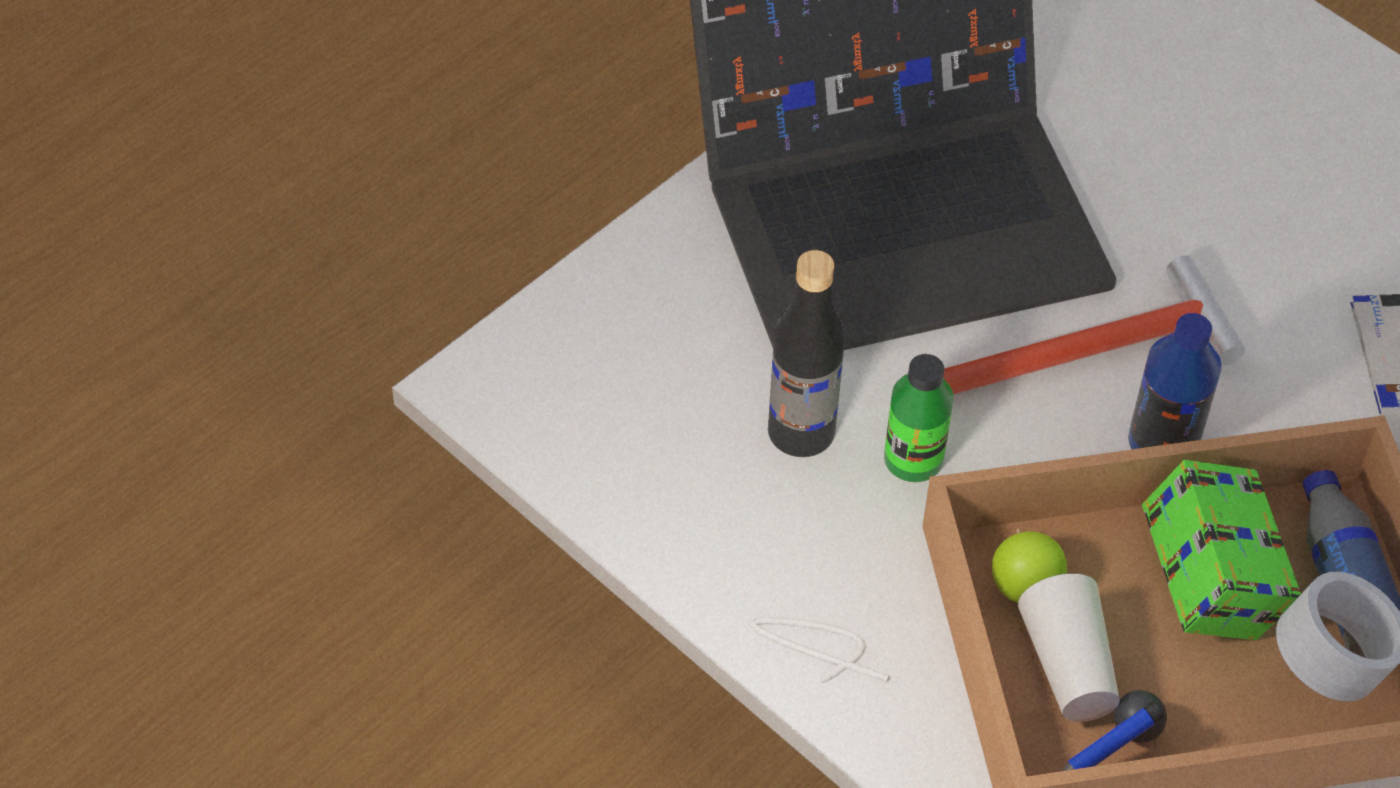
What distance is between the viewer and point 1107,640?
2217 mm

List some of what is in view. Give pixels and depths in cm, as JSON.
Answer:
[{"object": "bottle", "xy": [807, 363], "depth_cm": 227.0}]

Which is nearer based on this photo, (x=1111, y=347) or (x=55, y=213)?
(x=1111, y=347)

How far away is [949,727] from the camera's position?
2223mm

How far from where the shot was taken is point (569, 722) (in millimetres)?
3043

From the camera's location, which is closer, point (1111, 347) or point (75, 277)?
point (1111, 347)

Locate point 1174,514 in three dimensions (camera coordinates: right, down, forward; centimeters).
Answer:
(39.7, 10.1, 227.3)

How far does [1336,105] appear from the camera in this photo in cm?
264.1

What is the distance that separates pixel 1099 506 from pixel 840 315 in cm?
29.9

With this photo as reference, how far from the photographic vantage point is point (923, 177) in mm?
2558

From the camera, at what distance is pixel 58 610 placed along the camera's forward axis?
311.6cm

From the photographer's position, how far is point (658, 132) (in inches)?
140.53

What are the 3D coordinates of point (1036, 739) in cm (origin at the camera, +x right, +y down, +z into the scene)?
(27.5, 28.2, 221.4)

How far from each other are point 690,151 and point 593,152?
0.416ft

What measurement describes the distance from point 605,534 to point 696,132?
1.33 meters

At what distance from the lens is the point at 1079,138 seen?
260.9 centimetres

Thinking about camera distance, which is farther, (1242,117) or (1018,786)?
(1242,117)

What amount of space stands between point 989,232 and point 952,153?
0.329 ft
